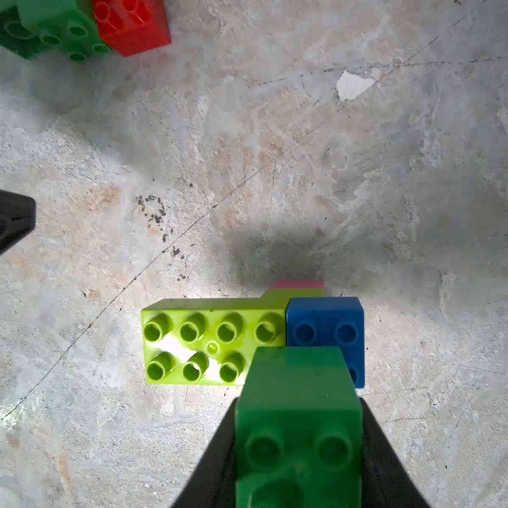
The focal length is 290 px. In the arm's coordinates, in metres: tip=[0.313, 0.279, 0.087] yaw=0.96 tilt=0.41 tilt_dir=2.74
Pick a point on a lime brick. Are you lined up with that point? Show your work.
Lime brick: pixel (213, 343)
Going straight down, the gripper lands at: (294, 414)
Offset right in the picture ≈ -0.038 m
Offset up in the picture ≈ 0.010 m
Picture right, in the arm's axes = (cos(yaw), sin(yaw)) = (cos(0.96), sin(0.96)) = (0.574, 0.819)
Picture up, in the arm's axes = (-sin(yaw), cos(yaw)) = (-0.819, 0.574)
Move = offset right * picture right + offset up * picture up = -0.038 * (0.574, 0.819) + 0.010 * (-0.819, 0.574) = (-0.030, -0.025) m
Goal = tip + move = (0.313, 0.279) + (-0.030, -0.025) = (0.283, 0.254) m
Distance to move = sqrt((-0.030)^2 + (-0.025)^2) = 0.039 m
Lined up (within 0.02 m)? 0.039 >= 0.02, so no
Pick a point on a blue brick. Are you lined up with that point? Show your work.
Blue brick: pixel (325, 335)
Going straight down, the gripper lands at: (294, 414)
Offset right in the picture ≈ 0.011 m
Offset up in the picture ≈ 0.017 m
Picture right, in the arm's axes = (cos(yaw), sin(yaw)) = (cos(0.96), sin(0.96)) = (0.574, 0.819)
Picture up, in the arm's axes = (-sin(yaw), cos(yaw)) = (-0.819, 0.574)
Move = offset right * picture right + offset up * picture up = 0.011 * (0.574, 0.819) + 0.017 * (-0.819, 0.574) = (-0.008, 0.019) m
Goal = tip + move = (0.313, 0.279) + (-0.008, 0.019) = (0.305, 0.298) m
Distance to move = sqrt((-0.008)^2 + 0.019^2) = 0.021 m
Lined up (within 0.02 m)? 0.021 >= 0.02, so no
